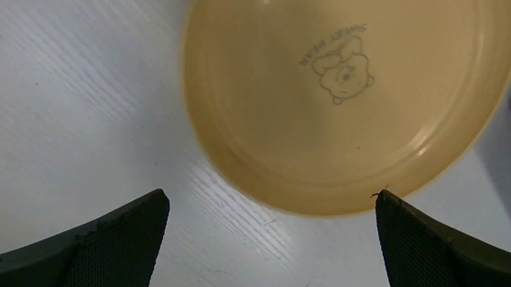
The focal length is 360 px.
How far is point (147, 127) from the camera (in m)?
0.221
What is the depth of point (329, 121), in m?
0.239
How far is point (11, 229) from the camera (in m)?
0.238
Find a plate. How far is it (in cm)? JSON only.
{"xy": [350, 57], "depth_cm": 22.0}
